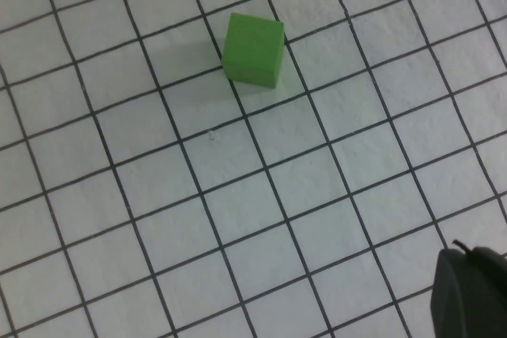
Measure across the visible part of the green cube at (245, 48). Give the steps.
Real size: about 3.7 cm
Edge pixels: (224, 44), (281, 55)
Apparent size = sqrt((281 - 224)^2 + (55 - 44)^2) = 58 px
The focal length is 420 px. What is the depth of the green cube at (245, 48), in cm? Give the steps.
Distance = focal length * real size / apparent size = 420 * 3.7 / 58 = 26.8 cm
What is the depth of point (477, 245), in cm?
30.1
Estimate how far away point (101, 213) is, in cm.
28.6
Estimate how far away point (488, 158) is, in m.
0.304
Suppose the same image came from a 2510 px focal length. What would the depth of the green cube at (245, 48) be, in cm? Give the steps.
Distance = focal length * real size / apparent size = 2510 * 3.7 / 58 = 160.1 cm
